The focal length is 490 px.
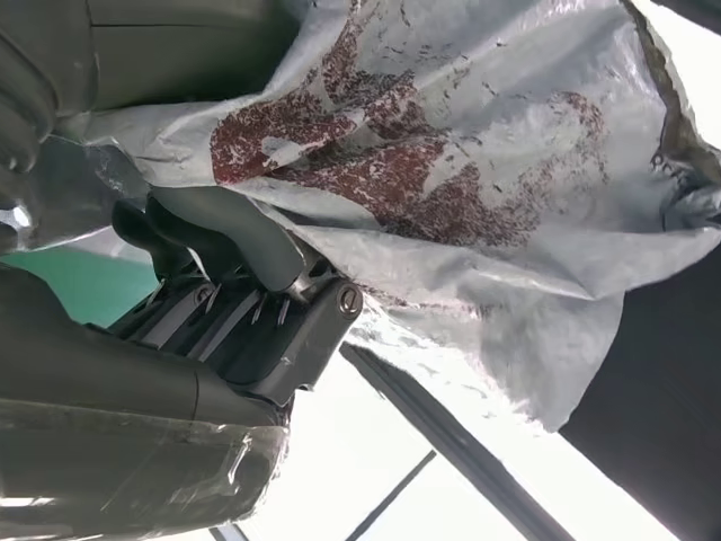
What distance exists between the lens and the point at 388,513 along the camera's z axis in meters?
2.709

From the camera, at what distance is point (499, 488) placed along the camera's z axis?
2.536 metres

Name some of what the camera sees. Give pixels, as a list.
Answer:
- parcel (497, 169)

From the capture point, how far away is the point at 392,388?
110.56 inches

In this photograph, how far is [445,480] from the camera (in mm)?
2672

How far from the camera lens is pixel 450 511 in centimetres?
262.7
